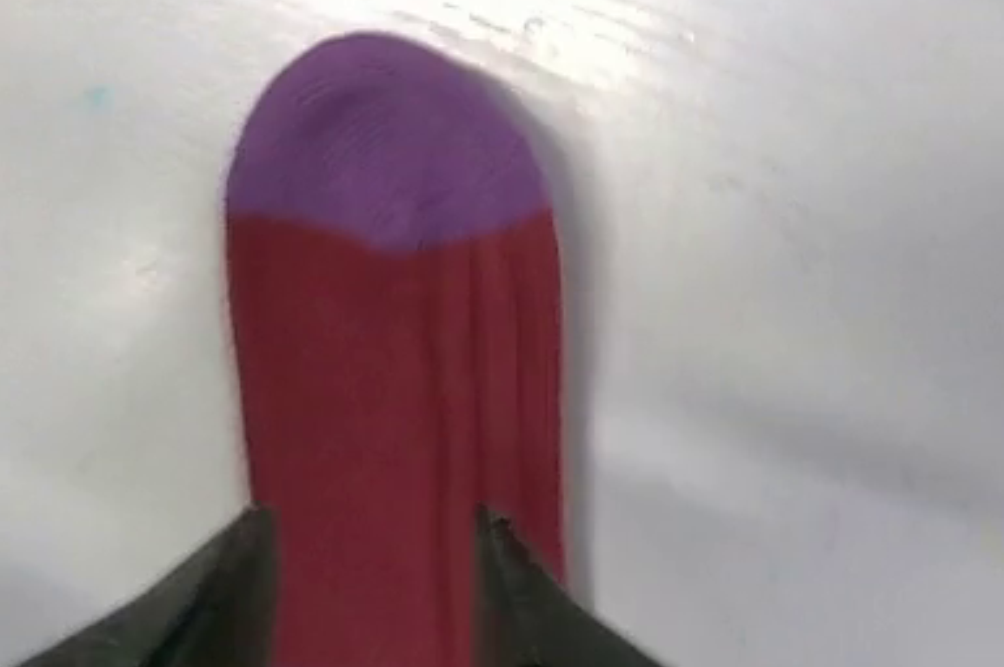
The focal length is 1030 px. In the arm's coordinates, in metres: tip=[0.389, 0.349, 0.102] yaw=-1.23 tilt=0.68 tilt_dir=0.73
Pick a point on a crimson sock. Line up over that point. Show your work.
Crimson sock: pixel (395, 254)
Where the gripper would land: (491, 413)
Gap right in the picture ≈ -0.021 m
Gap up in the picture ≈ 0.033 m
Picture right, in the arm's axes = (cos(yaw), sin(yaw)) = (cos(-1.23), sin(-1.23)) = (0.334, -0.942)
Picture up, in the arm's axes = (-sin(yaw), cos(yaw)) = (0.942, 0.334)
Move = gap right · picture right + gap up · picture up = -0.021 · (0.334, -0.942) + 0.033 · (0.942, 0.334) = (0.024, 0.031) m
New position = tip + move = (0.389, 0.349) + (0.024, 0.031) = (0.413, 0.380) m
Distance to move = √(0.024² + 0.031²) = 0.039 m
Lined up before the move (within 0.02 m)? 0.039 ≥ 0.02, so no
